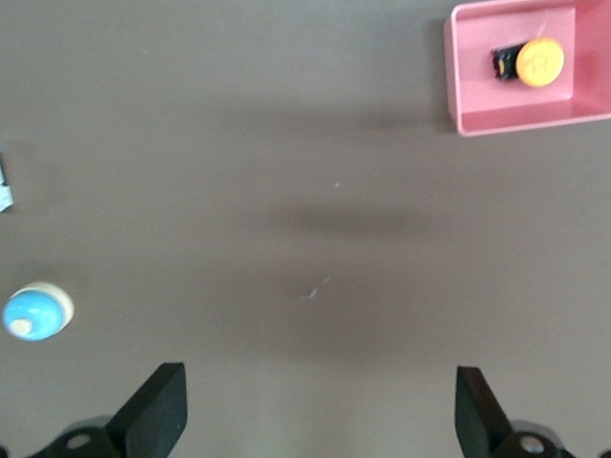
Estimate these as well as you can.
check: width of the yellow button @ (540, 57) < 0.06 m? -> Yes.
